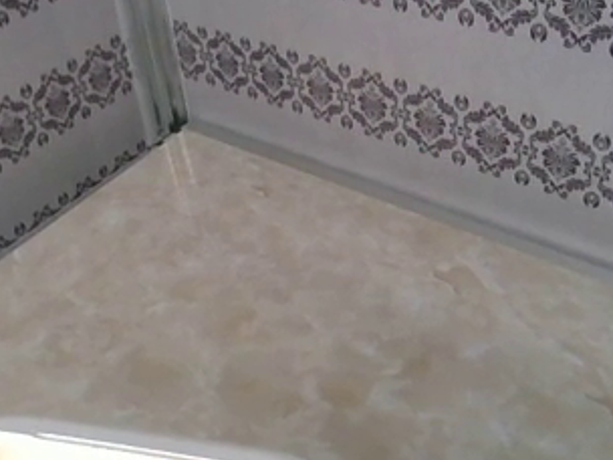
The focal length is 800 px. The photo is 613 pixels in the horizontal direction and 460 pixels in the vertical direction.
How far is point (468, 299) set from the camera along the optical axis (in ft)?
2.082

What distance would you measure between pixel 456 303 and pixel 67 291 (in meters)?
0.330

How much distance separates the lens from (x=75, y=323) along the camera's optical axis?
650 millimetres

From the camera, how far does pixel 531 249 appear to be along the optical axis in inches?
26.72

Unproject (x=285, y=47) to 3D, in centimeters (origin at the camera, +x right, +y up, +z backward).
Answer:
(-2.1, 17.6, -76.5)

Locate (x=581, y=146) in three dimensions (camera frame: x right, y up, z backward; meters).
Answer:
(0.214, 0.065, -0.629)

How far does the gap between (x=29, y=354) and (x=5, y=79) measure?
10.95 inches

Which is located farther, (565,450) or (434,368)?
(434,368)

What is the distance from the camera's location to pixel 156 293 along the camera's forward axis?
2.200 feet

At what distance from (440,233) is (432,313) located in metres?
0.099

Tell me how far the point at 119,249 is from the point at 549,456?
40.5cm

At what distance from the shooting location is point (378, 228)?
2.336 feet

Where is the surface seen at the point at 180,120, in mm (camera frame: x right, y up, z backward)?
(-148, 128, -921)

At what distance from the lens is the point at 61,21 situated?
2.540 ft

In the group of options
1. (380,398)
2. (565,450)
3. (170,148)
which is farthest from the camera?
(170,148)

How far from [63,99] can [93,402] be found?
35.8cm

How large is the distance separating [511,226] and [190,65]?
15.37 inches

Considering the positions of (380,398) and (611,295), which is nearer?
(380,398)

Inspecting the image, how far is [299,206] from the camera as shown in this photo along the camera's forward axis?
29.33 inches

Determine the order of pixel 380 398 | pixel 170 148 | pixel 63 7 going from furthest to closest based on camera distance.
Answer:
pixel 170 148 > pixel 63 7 > pixel 380 398

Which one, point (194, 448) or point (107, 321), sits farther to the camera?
point (107, 321)

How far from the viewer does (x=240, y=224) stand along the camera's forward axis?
73.1 cm

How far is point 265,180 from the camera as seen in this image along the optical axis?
30.76 inches
